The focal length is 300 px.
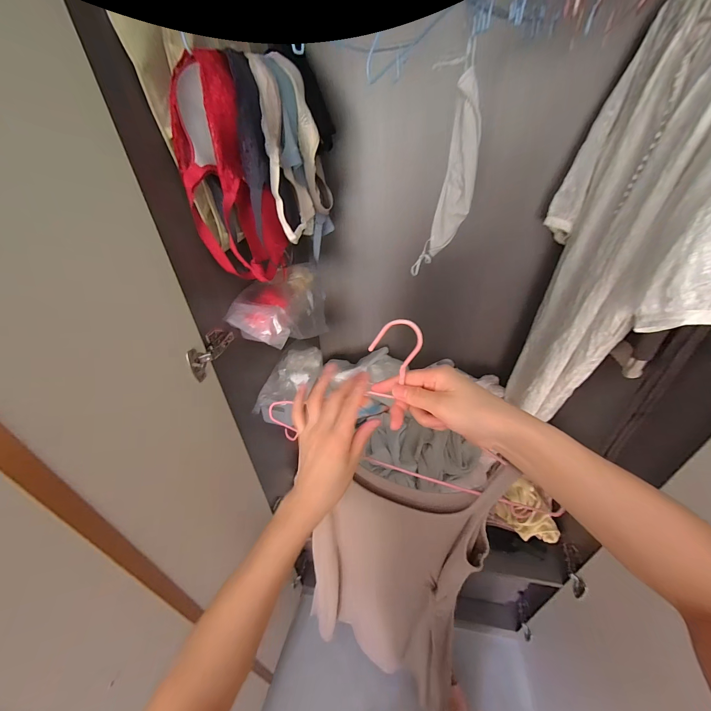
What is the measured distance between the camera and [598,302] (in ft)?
2.00

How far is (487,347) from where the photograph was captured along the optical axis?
1059mm

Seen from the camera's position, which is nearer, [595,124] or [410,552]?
[595,124]

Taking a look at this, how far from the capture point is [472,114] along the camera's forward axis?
0.40 metres

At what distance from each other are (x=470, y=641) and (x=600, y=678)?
1.651ft

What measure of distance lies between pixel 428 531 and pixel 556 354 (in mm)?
602

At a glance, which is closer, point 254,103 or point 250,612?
point 250,612

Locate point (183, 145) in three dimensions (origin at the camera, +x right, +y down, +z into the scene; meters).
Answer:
(-0.236, -0.289, 0.411)

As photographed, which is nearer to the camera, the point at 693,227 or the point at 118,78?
the point at 118,78

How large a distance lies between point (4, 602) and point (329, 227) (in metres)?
0.86

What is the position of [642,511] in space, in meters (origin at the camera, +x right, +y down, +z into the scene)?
(0.240, 0.130, 0.250)

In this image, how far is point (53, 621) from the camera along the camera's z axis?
0.43 meters

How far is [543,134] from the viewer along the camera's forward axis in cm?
74.1

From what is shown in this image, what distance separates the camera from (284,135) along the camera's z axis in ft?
1.77

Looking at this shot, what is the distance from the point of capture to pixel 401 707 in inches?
35.71

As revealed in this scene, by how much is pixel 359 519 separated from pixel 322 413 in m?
0.76

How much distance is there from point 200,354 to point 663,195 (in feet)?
2.64

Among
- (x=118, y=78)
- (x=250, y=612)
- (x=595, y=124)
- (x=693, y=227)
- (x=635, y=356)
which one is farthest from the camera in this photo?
(x=595, y=124)

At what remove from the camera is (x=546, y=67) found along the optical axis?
667 millimetres

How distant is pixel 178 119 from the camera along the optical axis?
0.40 metres

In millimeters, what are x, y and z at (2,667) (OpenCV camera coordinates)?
(-456, 403, 387)

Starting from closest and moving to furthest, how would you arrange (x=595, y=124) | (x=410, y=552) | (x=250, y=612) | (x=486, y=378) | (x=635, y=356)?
1. (x=250, y=612)
2. (x=635, y=356)
3. (x=595, y=124)
4. (x=410, y=552)
5. (x=486, y=378)

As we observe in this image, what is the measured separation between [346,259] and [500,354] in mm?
629
